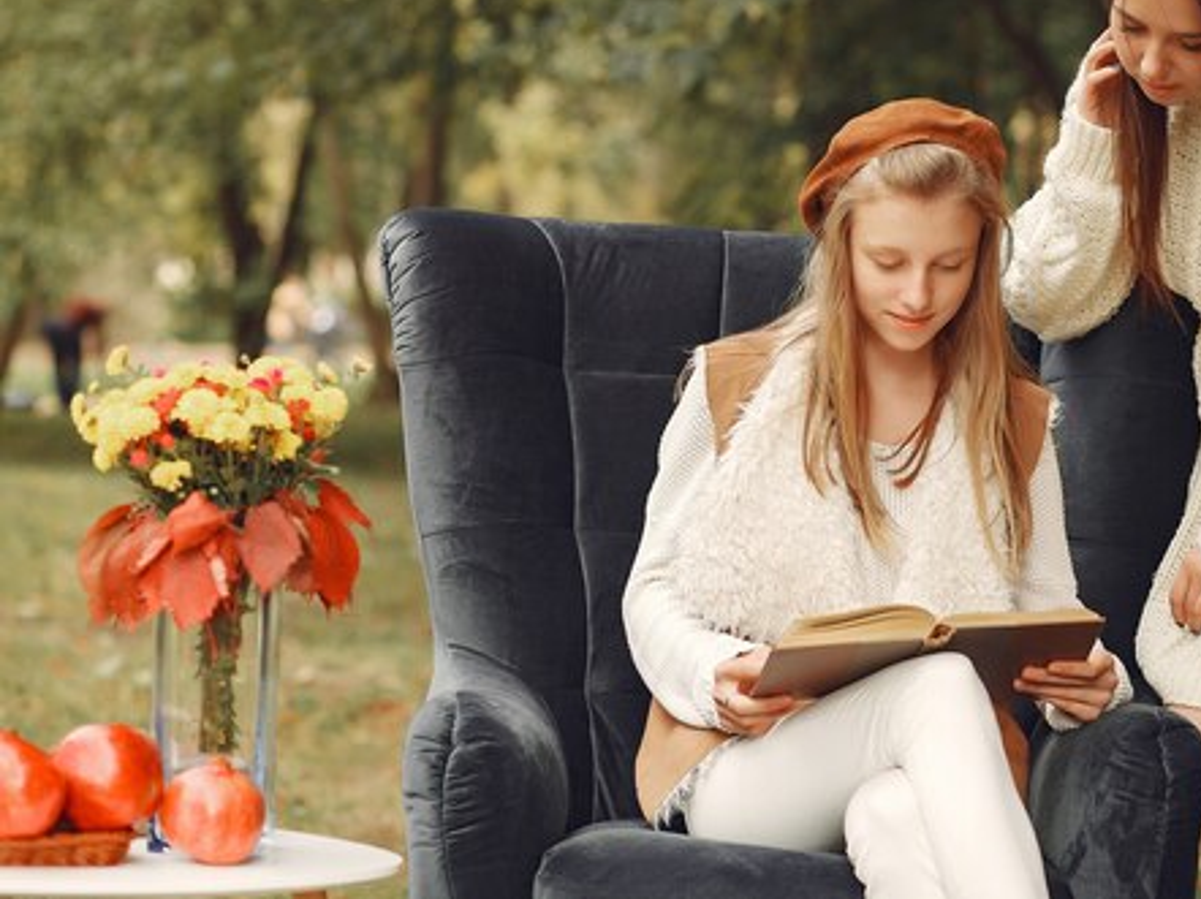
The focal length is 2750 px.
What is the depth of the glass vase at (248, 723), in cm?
344.1
